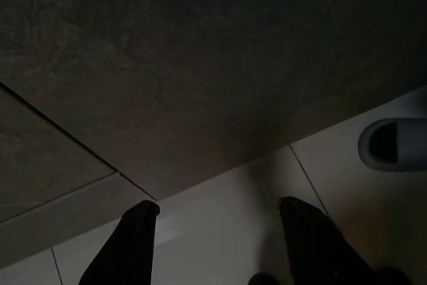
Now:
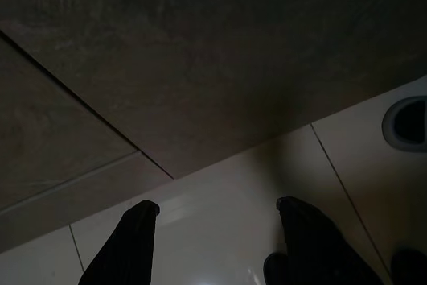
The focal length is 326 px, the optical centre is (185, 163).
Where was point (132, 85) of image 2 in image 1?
[104, 109]
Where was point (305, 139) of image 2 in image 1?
[286, 160]
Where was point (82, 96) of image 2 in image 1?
[55, 119]
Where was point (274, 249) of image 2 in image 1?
[258, 270]
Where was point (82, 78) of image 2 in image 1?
[53, 102]
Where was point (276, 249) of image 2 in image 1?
[259, 269]
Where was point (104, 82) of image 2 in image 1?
[76, 106]
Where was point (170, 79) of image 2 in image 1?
[141, 103]
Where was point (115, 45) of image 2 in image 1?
[84, 71]
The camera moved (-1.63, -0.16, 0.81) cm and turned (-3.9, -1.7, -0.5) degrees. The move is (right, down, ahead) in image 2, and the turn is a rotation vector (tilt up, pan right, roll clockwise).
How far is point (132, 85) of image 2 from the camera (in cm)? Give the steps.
Match in image 1: (104, 109)
Lens distortion: small
Corrected for the turn = (104, 109) rotated by (3.9, 1.7, 0.5) degrees = (114, 86)
Parallax in x = 114 - 132 = -18 px
Pixels from centre = 114 - 185 = -71 px
Depth = (focal length · move right - pixels from centre · move ahead) / parallax = (326 · (-1.63) - (-71) · 0.81) / (-18) = (-531.38 - (-57.51)) / (-18) = -473.87 / (-18) = 26.3 cm
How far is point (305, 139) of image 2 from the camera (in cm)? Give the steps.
Match in image 1: (286, 160)
Lens distortion: small
Corrected for the turn = (286, 160) rotated by (3.9, 1.7, 0.5) degrees = (297, 139)
Parallax in x = 297 - 305 = -8 px, too small to triangulate
Estimated depth ≈ 67.7 cm
